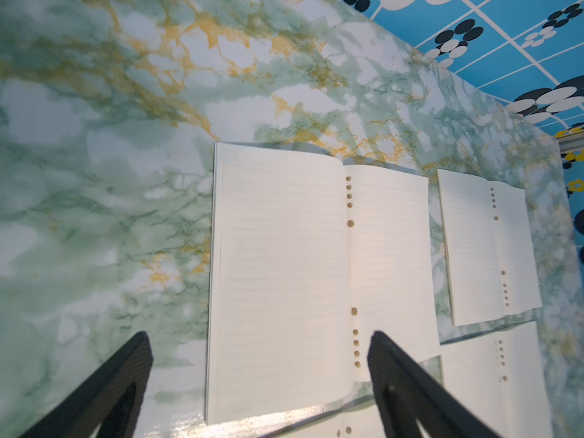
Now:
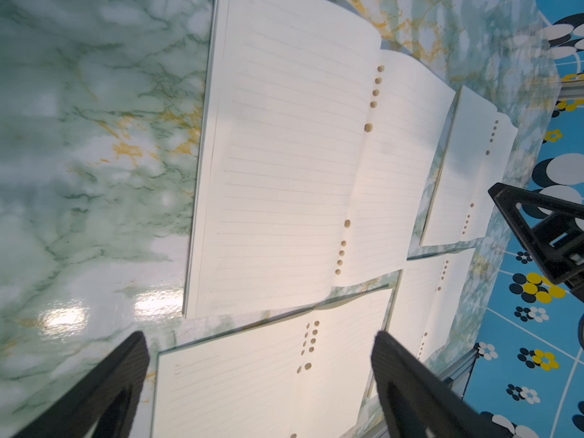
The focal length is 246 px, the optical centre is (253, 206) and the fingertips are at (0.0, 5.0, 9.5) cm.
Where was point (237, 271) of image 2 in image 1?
[251, 371]
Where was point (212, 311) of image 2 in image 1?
[231, 415]
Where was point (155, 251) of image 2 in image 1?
[178, 356]
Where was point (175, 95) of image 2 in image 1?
[191, 233]
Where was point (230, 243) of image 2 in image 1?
[241, 343]
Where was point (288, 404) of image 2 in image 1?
out of view
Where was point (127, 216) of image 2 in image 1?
[158, 328]
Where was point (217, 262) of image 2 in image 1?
[231, 363]
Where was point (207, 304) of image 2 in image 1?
[226, 407]
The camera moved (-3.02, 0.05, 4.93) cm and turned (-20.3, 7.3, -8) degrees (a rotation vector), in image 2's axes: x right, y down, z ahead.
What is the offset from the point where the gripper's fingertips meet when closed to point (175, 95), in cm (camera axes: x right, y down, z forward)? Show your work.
Match in image 1: (191, 233)
Lens distortion: small, but non-square pixels can throw off triangulation
Depth ≈ 14.2 cm
Right of the camera ≈ -4.5 cm
Down from the camera ≈ -6.0 cm
Offset = (right, down, depth) - fingertips = (-4.5, -6.0, 14.2) - (0.0, 5.0, 9.5) = (-4.5, -11.0, 4.7) cm
Is that point where the fingertips would close? no
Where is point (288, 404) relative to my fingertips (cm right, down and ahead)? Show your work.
Match in image 1: out of view, so can't triangulate
Depth ≈ 26.3 cm
Right of the camera ≈ 3.7 cm
Down from the camera ≈ 19.8 cm
Offset = (right, down, depth) - fingertips = (3.7, 19.8, 26.3) - (0.0, 5.0, 9.5) = (3.7, 14.8, 16.8) cm
Is that point where the fingertips would close? no
